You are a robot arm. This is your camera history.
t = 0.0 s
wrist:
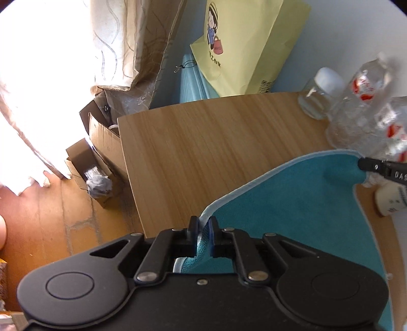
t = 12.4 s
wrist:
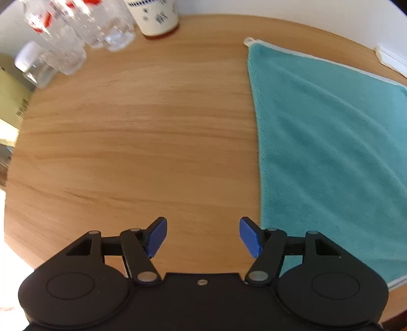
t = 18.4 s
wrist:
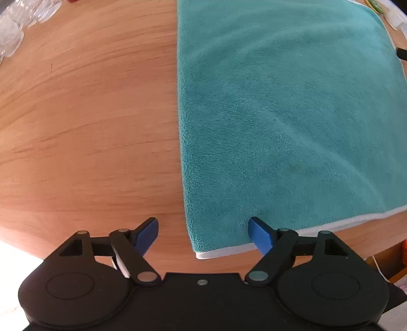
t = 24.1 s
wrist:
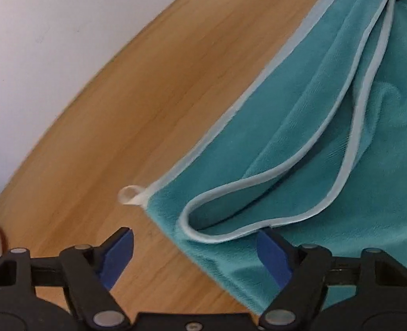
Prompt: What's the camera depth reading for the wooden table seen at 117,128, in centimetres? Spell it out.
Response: twenty-five centimetres

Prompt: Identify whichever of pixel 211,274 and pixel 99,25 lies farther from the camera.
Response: pixel 99,25

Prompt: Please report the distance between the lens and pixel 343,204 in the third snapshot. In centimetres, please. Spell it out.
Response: fourteen centimetres

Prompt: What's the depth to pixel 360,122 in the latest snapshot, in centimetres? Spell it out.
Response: eighteen centimetres

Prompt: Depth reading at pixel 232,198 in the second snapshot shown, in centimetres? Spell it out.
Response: twenty centimetres

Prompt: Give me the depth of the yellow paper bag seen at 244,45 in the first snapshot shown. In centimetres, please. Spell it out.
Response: thirty-two centimetres

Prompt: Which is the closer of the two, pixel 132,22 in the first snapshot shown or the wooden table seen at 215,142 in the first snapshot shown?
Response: the wooden table seen at 215,142 in the first snapshot shown

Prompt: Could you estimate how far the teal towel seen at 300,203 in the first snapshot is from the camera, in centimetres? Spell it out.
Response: twenty-five centimetres

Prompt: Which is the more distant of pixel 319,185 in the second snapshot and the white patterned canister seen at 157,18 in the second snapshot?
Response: the white patterned canister seen at 157,18 in the second snapshot

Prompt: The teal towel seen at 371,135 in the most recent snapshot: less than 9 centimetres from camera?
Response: no

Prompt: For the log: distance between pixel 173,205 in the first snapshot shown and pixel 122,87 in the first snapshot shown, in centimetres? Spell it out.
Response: sixty-eight centimetres

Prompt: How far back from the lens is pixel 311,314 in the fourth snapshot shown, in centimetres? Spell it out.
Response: seven centimetres

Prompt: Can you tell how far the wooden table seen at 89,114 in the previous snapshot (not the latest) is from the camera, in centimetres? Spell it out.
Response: fourteen centimetres

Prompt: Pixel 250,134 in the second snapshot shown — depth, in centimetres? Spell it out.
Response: twenty-one centimetres

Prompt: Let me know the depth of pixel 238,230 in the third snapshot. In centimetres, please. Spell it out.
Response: fifteen centimetres

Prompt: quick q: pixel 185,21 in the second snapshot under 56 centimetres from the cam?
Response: yes

